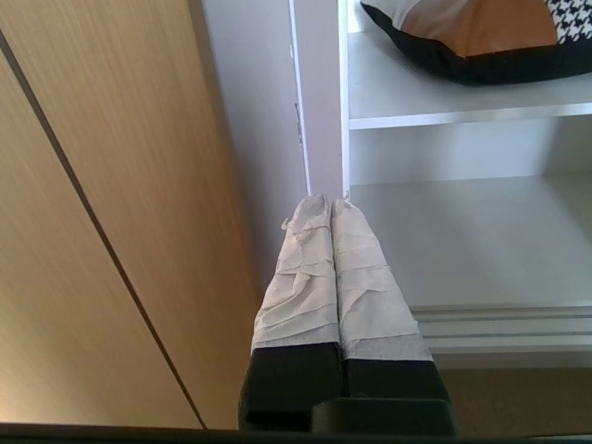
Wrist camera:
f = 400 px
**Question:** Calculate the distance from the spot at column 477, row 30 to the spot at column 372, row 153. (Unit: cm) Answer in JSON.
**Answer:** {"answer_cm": 54}

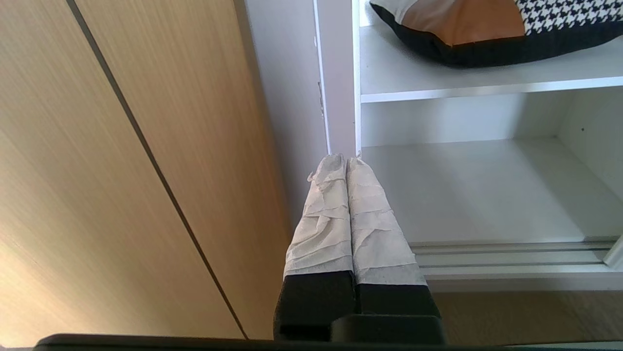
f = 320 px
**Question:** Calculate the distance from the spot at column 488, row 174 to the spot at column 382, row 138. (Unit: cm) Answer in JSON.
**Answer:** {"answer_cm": 37}

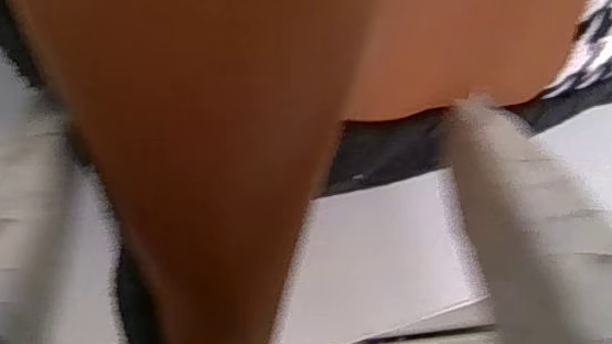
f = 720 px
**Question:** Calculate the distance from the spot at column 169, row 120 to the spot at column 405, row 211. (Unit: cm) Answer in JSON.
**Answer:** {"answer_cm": 19}

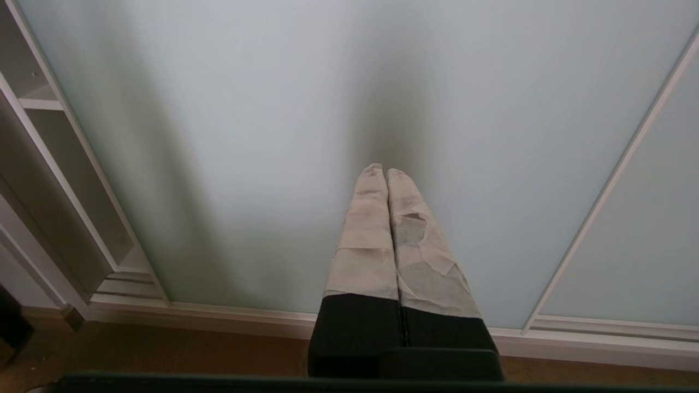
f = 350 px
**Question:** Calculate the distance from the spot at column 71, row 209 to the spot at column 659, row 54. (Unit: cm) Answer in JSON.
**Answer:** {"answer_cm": 104}

